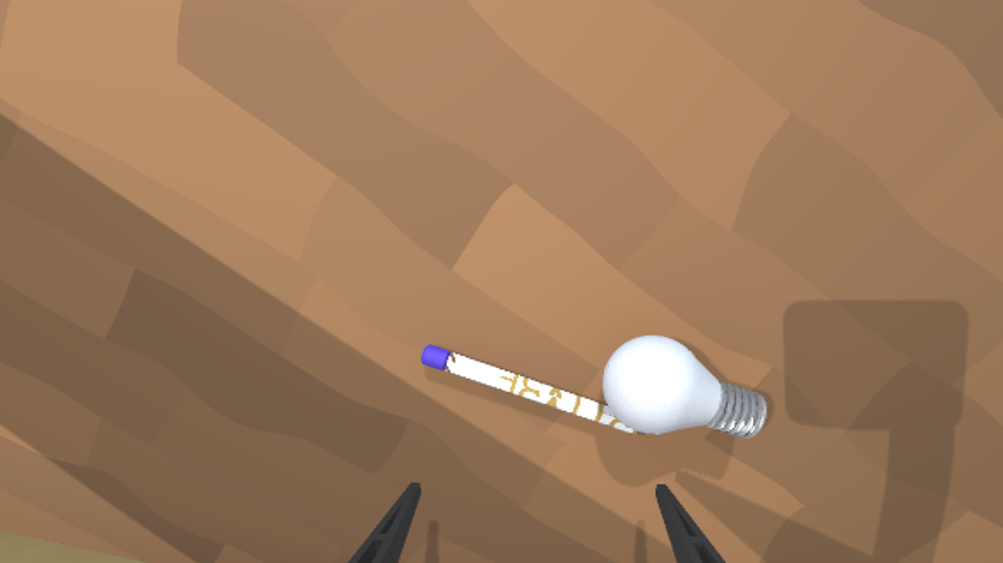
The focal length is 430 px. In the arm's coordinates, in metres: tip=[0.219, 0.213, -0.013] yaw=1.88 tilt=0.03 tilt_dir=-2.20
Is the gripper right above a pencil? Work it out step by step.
Pencil: pixel (521, 387)
Spot straight below the gripper: (539, 450)
Offset right in the image ≈ -0.007 m
Offset up in the image ≈ 0.032 m
Image right, in the arm's axes = (cos(yaw), sin(yaw)) = (cos(1.88), sin(1.88)) = (-0.304, 0.953)
Image up, in the arm's axes = (-sin(yaw), cos(yaw)) = (-0.953, -0.304)
Move = offset right × image right + offset up × image up = -0.007 × (-0.304, 0.953) + 0.032 × (-0.953, -0.304) = (-0.028, -0.016) m
New position = tip + move = (0.219, 0.213) + (-0.028, -0.016) = (0.191, 0.197) m
Length of the move = √((-0.028)² + (-0.016)²) = 0.032 m
Lined up (within 0.02 m)? 0.032 ≥ 0.02, so no
